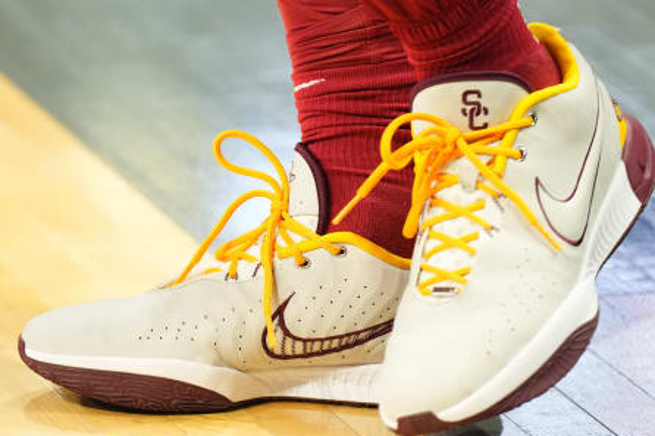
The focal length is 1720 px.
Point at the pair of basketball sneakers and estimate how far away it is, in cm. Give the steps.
Location: (363, 297)
Edge pixels: (72, 389), (654, 165)
Size in pixels = √((654 - 72)² + (389 - 165)²) = 624 px
Physical size ≈ 37.5 cm
Depth = focal length · physical size / size in pixels = 1720 · 37.5 / 624 = 103.4 cm
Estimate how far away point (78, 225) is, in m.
1.42
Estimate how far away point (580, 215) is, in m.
1.03
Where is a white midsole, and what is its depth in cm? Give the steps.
Location: (243, 379)
Edge pixels: (25, 353), (375, 388)
Size in pixels = √((375 - 25)² + (388 - 353)²) = 352 px
Physical size ≈ 22.4 cm
Depth = focal length · physical size / size in pixels = 1720 · 22.4 / 352 = 109.5 cm
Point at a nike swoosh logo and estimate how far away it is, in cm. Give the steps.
Location: (576, 200)
Edge pixels: (560, 237), (599, 99)
Size in pixels = √((599 - 560)² + (237 - 99)²) = 143 px
Physical size ≈ 8.5 cm
Depth = focal length · physical size / size in pixels = 1720 · 8.5 / 143 = 102.2 cm
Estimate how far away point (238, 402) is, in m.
1.10
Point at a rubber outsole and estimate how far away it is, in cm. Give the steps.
Location: (147, 389)
Edge pixels: (21, 357), (373, 404)
Size in pixels = √((373 - 21)² + (404 - 357)²) = 355 px
Physical size ≈ 22.3 cm
Depth = focal length · physical size / size in pixels = 1720 · 22.3 / 355 = 108.0 cm
